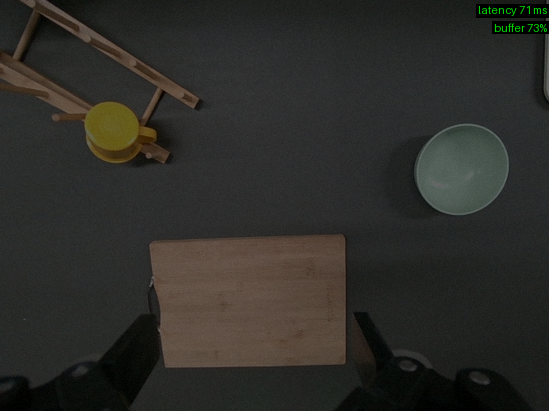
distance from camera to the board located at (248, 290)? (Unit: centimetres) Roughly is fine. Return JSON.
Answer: {"answer_cm": 57}
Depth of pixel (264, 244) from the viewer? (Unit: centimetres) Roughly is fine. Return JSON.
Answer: {"answer_cm": 56}
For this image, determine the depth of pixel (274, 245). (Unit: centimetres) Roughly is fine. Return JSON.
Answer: {"answer_cm": 56}
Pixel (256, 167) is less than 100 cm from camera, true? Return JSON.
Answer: {"answer": true}
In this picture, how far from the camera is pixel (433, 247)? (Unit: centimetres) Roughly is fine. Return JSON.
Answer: {"answer_cm": 56}
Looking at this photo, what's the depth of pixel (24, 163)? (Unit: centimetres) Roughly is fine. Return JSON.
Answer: {"answer_cm": 56}
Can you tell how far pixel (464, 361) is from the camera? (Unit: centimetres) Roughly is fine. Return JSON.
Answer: {"answer_cm": 60}
